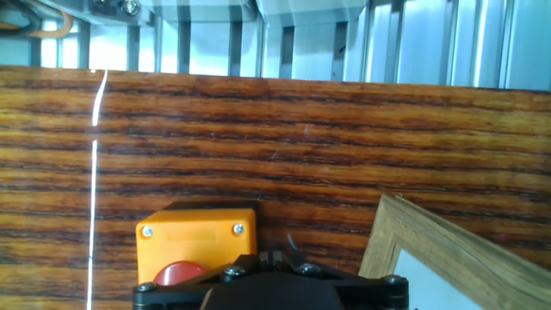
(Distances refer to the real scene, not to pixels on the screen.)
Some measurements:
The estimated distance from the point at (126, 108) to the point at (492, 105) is 27.4 cm.
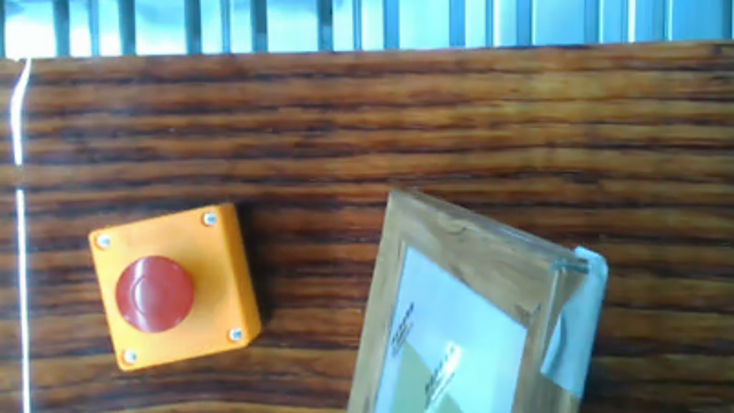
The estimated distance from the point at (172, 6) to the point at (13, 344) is 22.6 cm.
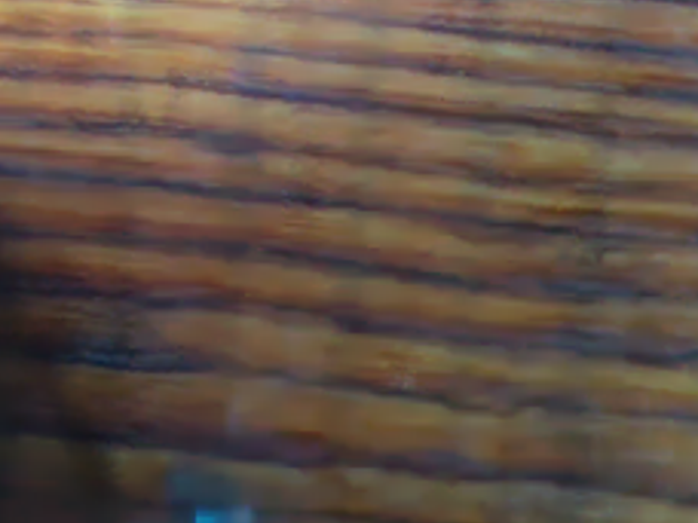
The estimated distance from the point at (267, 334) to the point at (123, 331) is 4.8 cm.
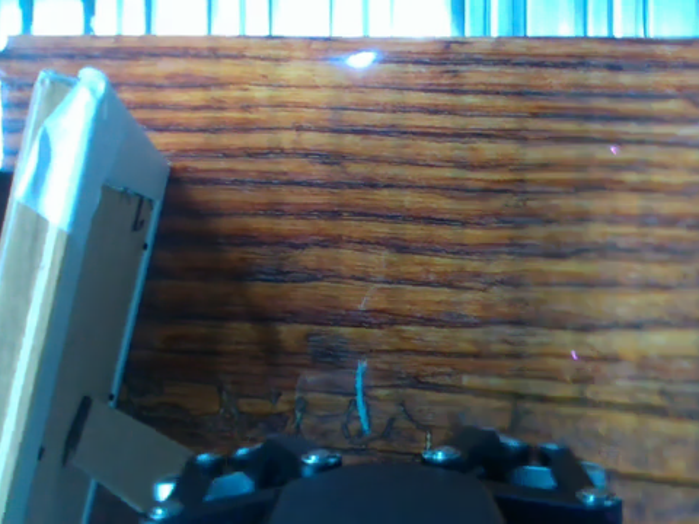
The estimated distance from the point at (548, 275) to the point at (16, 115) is 34.9 cm.
